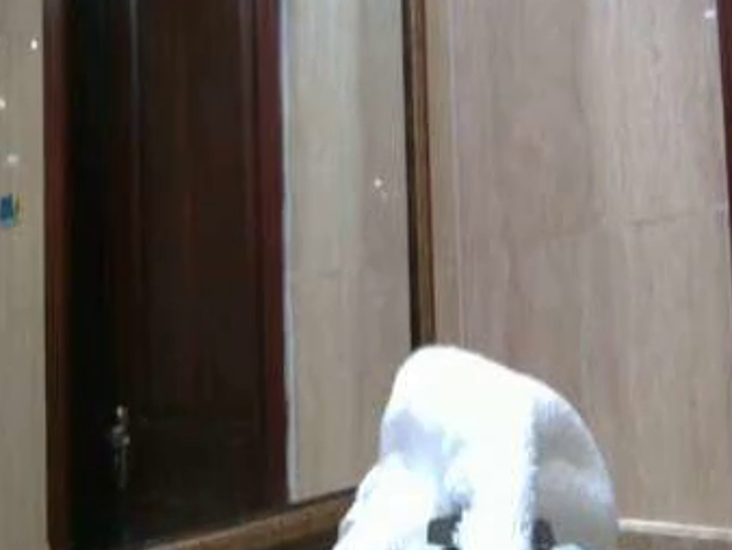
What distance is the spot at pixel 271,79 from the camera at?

approx. 130 cm

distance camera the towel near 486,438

approx. 21 cm

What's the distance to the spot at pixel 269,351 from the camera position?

approx. 127 cm

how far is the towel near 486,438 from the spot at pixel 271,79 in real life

approx. 115 cm

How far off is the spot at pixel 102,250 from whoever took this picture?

approx. 176 cm

